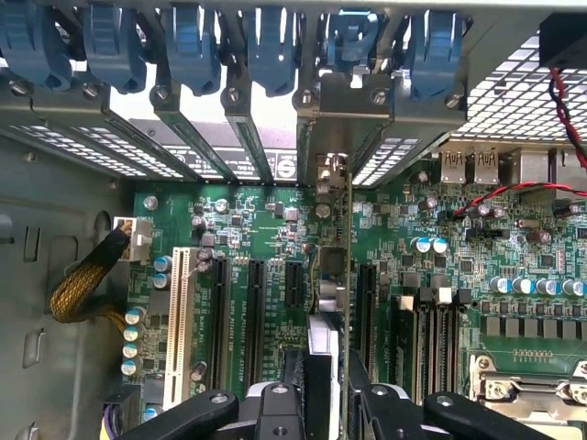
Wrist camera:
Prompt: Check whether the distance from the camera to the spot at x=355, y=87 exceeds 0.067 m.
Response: Yes

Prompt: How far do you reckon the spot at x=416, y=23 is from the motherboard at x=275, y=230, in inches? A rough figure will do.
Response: 6 in

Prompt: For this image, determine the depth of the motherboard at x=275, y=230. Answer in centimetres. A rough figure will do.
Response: It's roughly 21 cm from the lens.

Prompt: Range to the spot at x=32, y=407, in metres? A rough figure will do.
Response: Maybe 0.15 m.

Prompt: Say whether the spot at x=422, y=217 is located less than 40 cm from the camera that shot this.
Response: Yes

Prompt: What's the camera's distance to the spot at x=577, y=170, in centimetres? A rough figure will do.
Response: It's roughly 18 cm from the lens.

